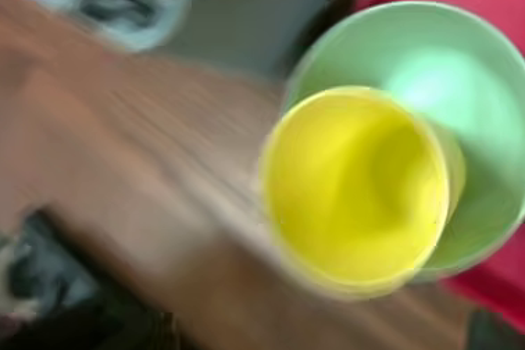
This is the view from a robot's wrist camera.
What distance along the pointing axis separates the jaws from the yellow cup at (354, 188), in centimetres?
13.4
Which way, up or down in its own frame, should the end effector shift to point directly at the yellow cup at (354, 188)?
down
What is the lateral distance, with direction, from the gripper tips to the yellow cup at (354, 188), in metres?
right by 0.017
